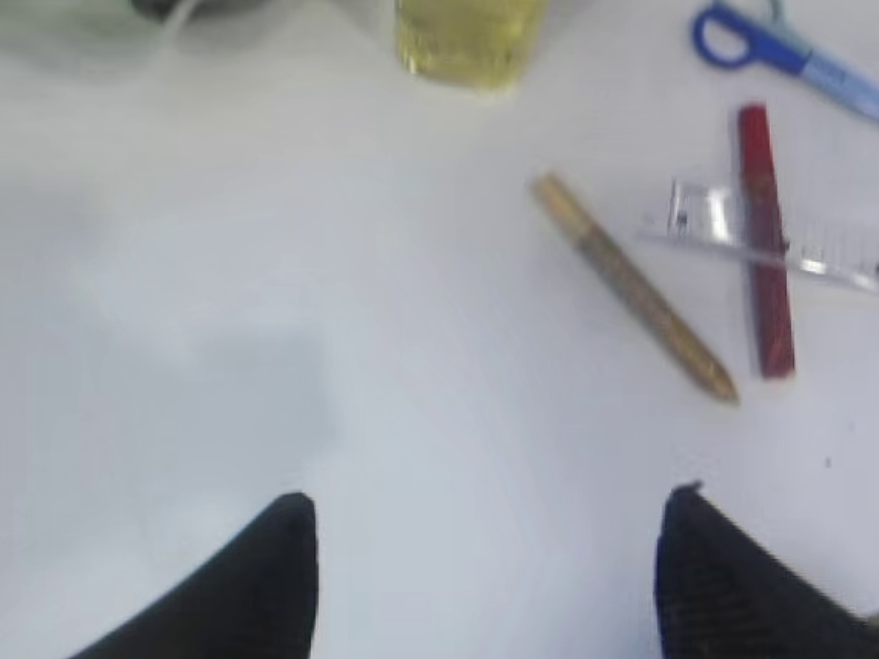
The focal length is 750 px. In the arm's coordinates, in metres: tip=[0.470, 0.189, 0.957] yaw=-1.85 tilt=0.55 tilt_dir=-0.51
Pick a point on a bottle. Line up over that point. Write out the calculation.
Bottle: at (462, 42)
Spot straight below the gripper: (417, 500)
Gap right in the picture ≈ 0.014 m
Gap up in the picture ≈ 0.185 m
Picture right, in the arm's axes = (cos(yaw), sin(yaw)) = (cos(-1.85), sin(-1.85)) = (-0.276, -0.961)
Picture up, in the arm's axes = (-sin(yaw), cos(yaw)) = (0.961, -0.276)
Move = gap right × picture right + gap up × picture up = 0.014 × (-0.276, -0.961) + 0.185 × (0.961, -0.276) = (0.174, -0.065) m
Goal = tip + move = (0.470, 0.189) + (0.174, -0.065) = (0.644, 0.124) m
Length of the move = √(0.174² + (-0.065)²) = 0.186 m
Already lined up (within 0.02 m)? 0.186 ≥ 0.02, so no
